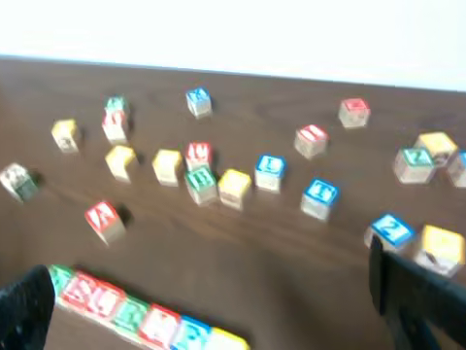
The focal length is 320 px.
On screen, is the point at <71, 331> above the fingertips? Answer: No
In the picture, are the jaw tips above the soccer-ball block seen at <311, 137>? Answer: No
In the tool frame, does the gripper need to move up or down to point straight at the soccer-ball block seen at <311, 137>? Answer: Down
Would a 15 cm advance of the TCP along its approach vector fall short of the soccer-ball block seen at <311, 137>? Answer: Yes
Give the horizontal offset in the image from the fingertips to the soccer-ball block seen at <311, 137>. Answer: Right by 13.5 cm
